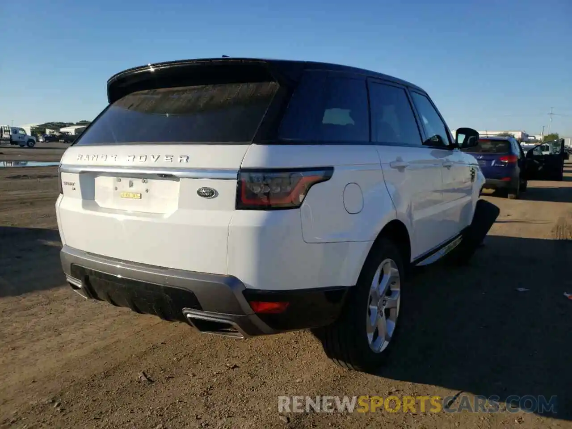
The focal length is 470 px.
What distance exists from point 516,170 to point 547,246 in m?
6.42

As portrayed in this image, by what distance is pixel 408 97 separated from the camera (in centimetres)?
418

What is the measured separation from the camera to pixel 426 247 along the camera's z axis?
13.3ft

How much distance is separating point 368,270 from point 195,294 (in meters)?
1.07

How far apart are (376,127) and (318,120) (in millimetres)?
760

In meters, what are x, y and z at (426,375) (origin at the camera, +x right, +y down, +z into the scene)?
(0.94, 1.07, 3.16)

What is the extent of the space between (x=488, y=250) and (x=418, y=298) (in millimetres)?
2703

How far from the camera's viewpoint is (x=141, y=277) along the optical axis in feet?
8.56

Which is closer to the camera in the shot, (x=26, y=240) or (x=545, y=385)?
(x=545, y=385)

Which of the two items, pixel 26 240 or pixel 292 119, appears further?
pixel 26 240

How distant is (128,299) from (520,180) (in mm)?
13827

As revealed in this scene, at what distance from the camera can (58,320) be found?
3945 mm

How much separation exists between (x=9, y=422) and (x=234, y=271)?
4.98 ft

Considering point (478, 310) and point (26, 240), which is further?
point (26, 240)

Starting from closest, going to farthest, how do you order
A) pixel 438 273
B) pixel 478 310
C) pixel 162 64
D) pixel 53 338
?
pixel 162 64 → pixel 53 338 → pixel 478 310 → pixel 438 273

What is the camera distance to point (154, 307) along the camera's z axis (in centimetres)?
265

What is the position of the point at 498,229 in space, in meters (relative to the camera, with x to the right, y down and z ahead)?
(3.83, 0.28, 8.55)

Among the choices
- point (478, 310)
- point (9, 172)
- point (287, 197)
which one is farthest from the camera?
point (9, 172)

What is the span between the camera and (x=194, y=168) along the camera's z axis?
2.49 m

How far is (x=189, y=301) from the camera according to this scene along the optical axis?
251 cm

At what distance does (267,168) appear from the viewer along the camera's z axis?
2.38m

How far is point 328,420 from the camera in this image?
268cm

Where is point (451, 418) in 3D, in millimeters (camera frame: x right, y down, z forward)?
(948, 1169, 2721)
